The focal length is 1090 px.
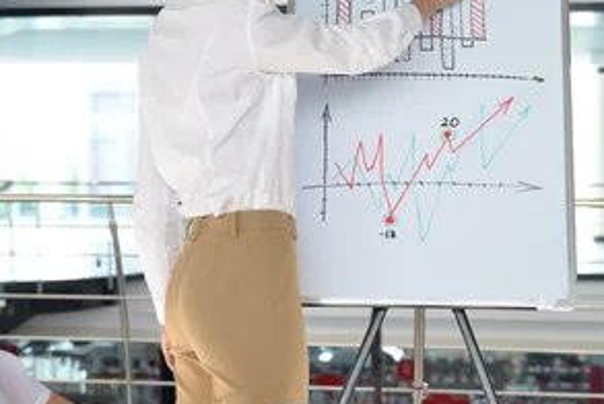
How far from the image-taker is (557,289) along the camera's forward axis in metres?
1.69

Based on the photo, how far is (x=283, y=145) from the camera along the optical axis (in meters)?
1.56

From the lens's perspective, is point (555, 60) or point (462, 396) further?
point (462, 396)

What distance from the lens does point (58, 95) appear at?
8.18 metres

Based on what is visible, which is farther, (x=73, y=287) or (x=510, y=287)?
(x=73, y=287)

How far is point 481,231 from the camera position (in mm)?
1705

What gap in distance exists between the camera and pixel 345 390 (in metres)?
1.66

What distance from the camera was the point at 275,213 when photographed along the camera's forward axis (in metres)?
1.54

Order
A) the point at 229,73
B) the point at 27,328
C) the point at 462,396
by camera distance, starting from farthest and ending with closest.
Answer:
the point at 27,328
the point at 462,396
the point at 229,73

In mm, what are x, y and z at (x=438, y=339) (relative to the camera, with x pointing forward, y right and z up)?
(5052, 637, -642)

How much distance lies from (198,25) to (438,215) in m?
0.48

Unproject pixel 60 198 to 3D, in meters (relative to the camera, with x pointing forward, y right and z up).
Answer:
(2.95, -0.64, 0.01)

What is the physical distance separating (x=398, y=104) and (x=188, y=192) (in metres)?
0.39

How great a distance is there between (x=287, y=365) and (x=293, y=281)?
0.12 metres

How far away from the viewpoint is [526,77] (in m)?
1.73

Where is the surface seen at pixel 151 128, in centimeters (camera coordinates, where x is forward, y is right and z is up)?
(160, -22, 11)

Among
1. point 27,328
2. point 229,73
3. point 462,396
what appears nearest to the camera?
point 229,73

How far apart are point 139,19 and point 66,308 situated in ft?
5.56

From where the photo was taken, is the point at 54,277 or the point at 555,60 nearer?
the point at 555,60

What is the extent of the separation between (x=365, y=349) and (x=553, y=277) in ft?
1.06

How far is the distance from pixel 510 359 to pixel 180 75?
4110 mm

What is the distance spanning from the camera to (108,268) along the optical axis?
6.41 m

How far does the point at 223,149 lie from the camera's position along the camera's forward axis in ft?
5.00
